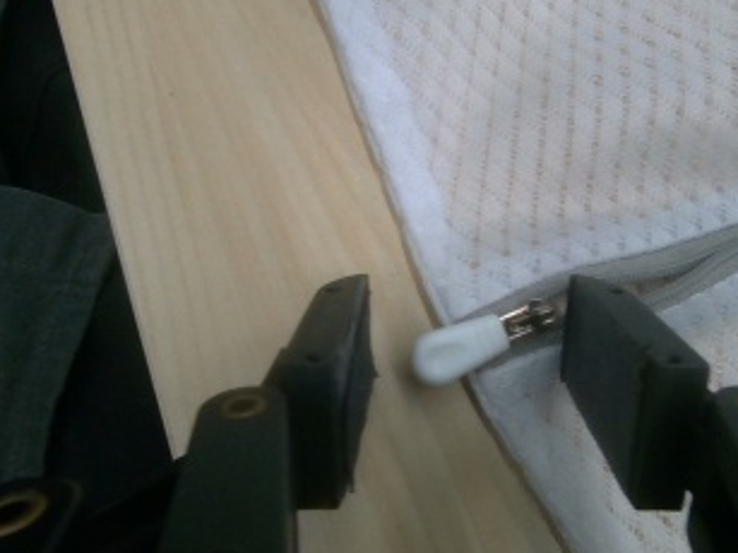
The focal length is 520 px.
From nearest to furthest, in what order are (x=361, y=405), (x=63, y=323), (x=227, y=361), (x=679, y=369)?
(x=679, y=369)
(x=361, y=405)
(x=227, y=361)
(x=63, y=323)

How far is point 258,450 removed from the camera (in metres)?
0.062

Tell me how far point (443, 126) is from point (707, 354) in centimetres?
8.0

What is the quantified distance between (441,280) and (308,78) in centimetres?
6.1

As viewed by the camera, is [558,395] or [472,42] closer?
[558,395]

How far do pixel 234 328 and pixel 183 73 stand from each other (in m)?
0.065

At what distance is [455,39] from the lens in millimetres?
132

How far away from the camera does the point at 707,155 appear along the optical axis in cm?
12.6

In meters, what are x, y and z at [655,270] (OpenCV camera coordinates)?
(0.059, -0.001, 0.102)

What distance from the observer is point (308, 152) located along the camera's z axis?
0.419ft

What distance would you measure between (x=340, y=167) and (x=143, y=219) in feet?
0.154

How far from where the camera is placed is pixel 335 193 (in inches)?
4.94

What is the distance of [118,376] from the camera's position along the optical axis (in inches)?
6.18

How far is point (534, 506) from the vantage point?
0.359 ft

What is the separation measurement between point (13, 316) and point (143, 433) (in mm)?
51

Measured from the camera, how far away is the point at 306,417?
0.238ft

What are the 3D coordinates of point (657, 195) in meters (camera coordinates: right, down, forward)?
(0.073, -0.021, 0.126)

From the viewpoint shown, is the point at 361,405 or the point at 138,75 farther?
the point at 138,75

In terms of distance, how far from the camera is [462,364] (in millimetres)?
102

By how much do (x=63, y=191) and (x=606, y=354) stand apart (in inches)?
6.64

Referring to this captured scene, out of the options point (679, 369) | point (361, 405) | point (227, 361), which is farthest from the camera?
point (227, 361)

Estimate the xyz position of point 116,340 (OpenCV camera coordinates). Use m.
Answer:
(-0.073, 0.019, 0.159)
